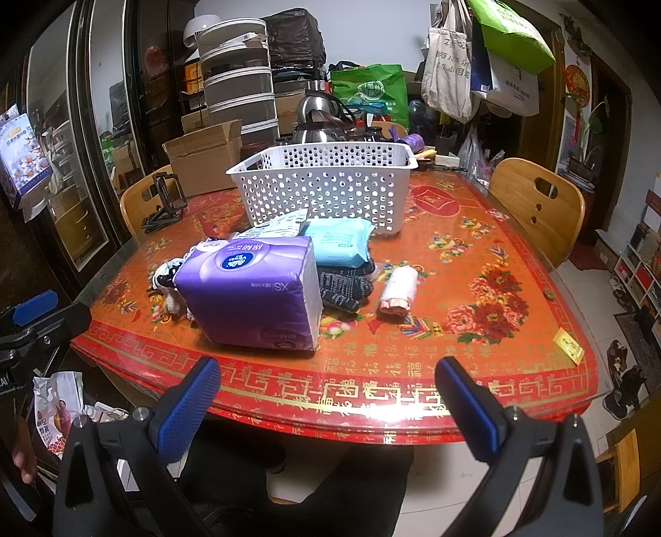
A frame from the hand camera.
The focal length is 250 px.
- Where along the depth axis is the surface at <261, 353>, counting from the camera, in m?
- Maybe 0.256 m.
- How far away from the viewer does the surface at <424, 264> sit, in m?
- Depth: 0.345 m.
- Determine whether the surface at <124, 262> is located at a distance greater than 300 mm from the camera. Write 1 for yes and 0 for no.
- 1
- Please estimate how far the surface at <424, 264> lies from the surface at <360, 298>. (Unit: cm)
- Close to 12.6 cm.
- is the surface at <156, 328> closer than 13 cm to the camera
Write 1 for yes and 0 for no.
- 0
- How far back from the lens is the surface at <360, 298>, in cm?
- It's 28.5 cm away.
